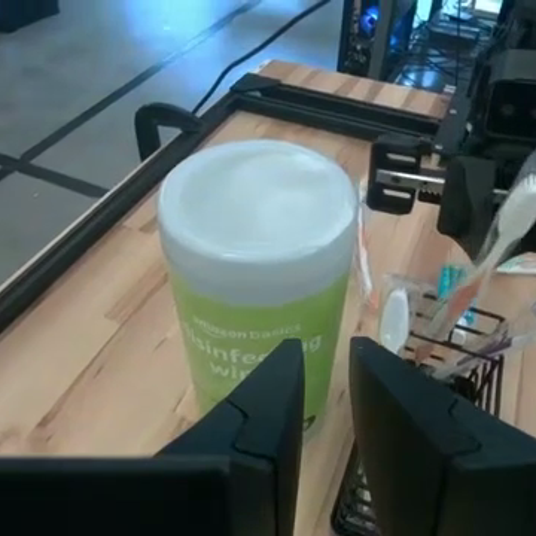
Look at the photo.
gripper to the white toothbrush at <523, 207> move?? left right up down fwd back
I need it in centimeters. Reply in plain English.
9.5cm right, 1.0cm up and 11.5cm forward, gripper frame.

